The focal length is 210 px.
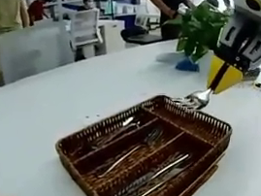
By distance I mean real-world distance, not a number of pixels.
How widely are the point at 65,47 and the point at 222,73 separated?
1.161m

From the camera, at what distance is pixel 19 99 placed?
0.750m

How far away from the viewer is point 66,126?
0.569 meters

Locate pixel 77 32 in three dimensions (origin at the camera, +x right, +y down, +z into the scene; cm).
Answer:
(-78.1, -95.7, 282.0)

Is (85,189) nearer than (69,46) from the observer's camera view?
Yes

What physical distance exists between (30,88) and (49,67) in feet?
1.304

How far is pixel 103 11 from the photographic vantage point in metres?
4.017

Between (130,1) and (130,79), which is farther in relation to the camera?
(130,1)

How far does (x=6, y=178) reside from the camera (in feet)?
1.222

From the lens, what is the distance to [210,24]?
74.4 centimetres

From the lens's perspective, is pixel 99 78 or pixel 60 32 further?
pixel 60 32

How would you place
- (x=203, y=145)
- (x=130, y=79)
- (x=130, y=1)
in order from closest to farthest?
(x=203, y=145)
(x=130, y=79)
(x=130, y=1)

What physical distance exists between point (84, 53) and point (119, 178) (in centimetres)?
312.8

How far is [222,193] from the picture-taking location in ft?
1.119

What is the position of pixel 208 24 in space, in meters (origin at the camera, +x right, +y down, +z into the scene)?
(0.314, -0.298, 0.747)

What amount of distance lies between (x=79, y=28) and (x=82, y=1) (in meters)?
2.219

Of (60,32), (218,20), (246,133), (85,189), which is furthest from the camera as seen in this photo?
(60,32)

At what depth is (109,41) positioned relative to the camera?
3105 mm

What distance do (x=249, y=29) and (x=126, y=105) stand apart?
47.9cm

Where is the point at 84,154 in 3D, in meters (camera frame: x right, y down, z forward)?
(-0.108, 0.130, 0.452)

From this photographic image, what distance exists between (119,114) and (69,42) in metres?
0.908

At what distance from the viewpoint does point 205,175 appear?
387 mm

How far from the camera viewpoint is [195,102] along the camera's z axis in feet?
0.848
